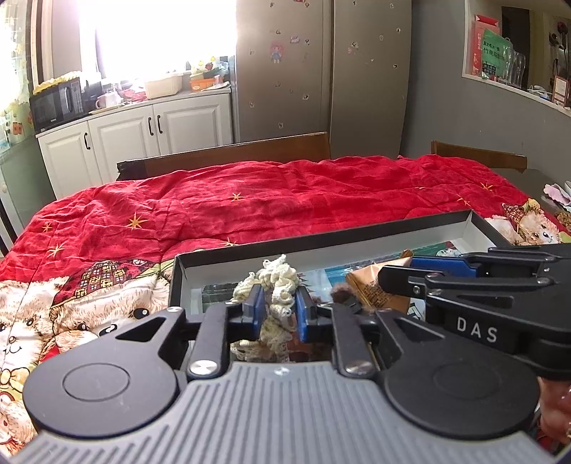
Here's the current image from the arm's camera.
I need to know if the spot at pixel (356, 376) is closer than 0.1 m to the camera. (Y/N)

Y

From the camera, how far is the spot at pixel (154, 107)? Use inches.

51 in

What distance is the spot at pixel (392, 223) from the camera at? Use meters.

0.24 m

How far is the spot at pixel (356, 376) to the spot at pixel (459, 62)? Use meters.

1.42 m

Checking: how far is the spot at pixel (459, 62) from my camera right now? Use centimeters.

87 cm

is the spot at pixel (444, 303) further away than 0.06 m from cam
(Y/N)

Y

